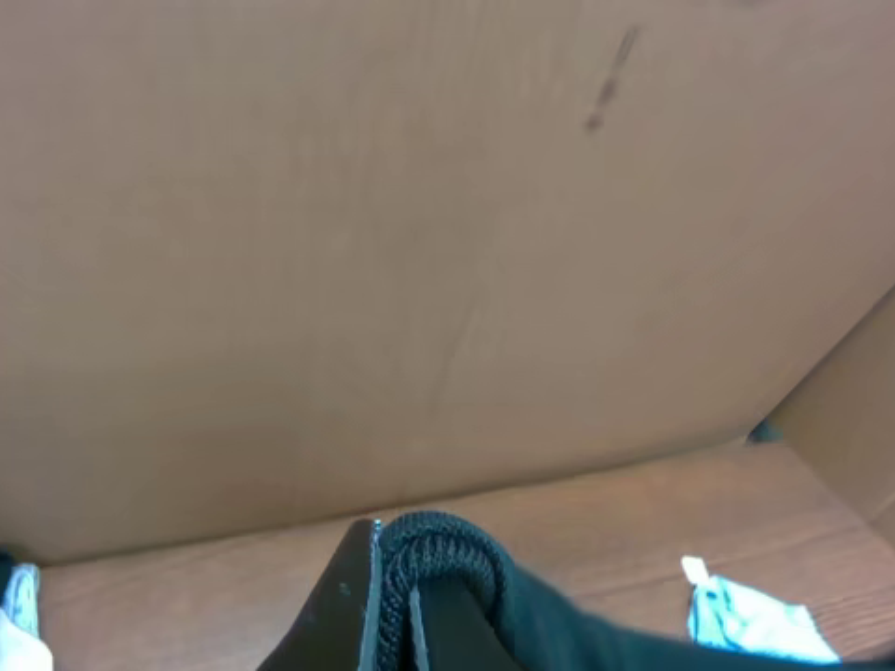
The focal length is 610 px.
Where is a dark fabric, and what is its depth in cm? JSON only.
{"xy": [435, 560], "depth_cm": 7.8}
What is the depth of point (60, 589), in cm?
64.1
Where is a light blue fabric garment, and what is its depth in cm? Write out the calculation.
Location: (744, 623)
Edge pixels: (690, 606), (818, 632)
Apparent size = √((818 − 690)² + (632 − 606)²) = 131 px
Real size ≈ 15.8 cm
Distance from the camera = focal length × real size / apparent size = 610 × 15.8 / 131 = 73.6 cm
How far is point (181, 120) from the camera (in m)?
0.365
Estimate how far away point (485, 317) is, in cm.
58.4
